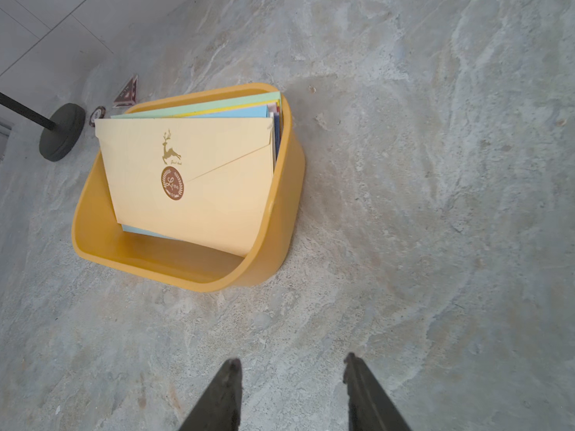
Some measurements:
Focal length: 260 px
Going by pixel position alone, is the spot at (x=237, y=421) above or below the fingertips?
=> Below
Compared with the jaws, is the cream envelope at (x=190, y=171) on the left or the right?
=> Left
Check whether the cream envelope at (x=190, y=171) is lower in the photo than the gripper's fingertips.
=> No
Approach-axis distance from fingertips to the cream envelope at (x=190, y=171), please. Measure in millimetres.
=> 166 millimetres
